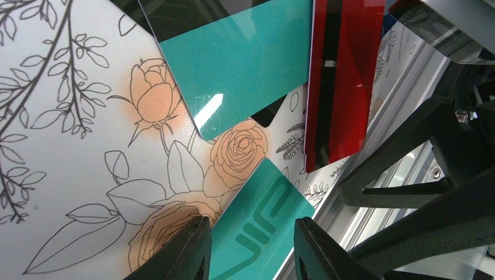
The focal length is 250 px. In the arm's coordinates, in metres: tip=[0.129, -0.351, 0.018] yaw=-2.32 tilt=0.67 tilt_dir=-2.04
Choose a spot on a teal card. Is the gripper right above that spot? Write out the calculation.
Teal card: pixel (237, 60)
Going straight down, the gripper lands at: (233, 215)
Offset right in the image ≈ 0.003 m
Offset up in the image ≈ 0.061 m
Image right, in the arm's axes = (cos(yaw), sin(yaw)) = (cos(-2.32), sin(-2.32)) = (-0.681, -0.732)
Image up, in the arm's axes = (-sin(yaw), cos(yaw)) = (0.732, -0.681)
Move = offset right · image right + offset up · image up = 0.003 · (-0.681, -0.732) + 0.061 · (0.732, -0.681) = (0.043, -0.044) m
Target = tip + move = (0.129, -0.351) + (0.043, -0.044) = (0.172, -0.395) m
Length of the move = √(0.043² + (-0.044)²) = 0.062 m
Lined up (within 0.02 m)? 0.062 ≥ 0.02, so no
